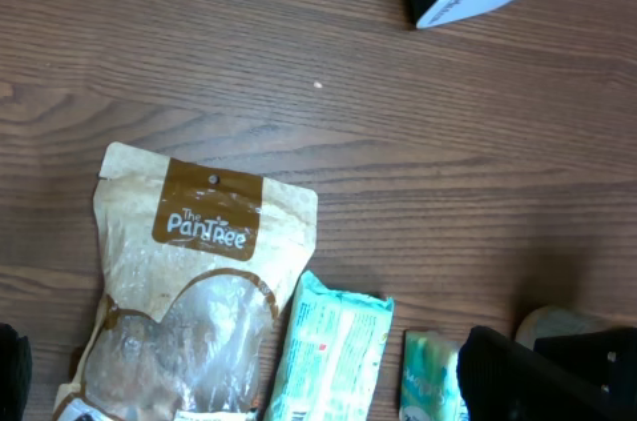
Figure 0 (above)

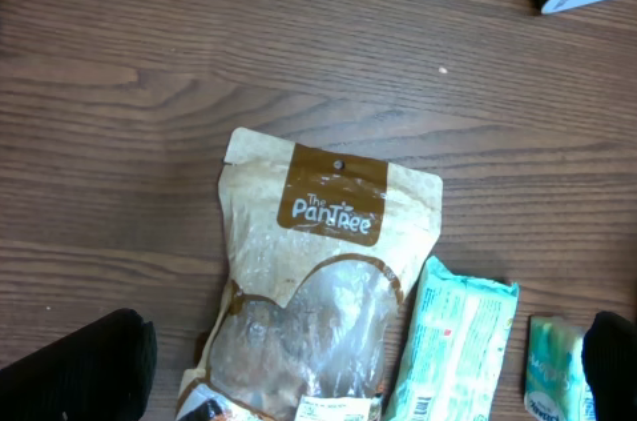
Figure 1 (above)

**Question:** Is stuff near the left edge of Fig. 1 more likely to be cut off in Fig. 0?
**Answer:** Yes.

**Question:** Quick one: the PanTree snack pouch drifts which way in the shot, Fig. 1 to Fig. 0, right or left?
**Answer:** Left.

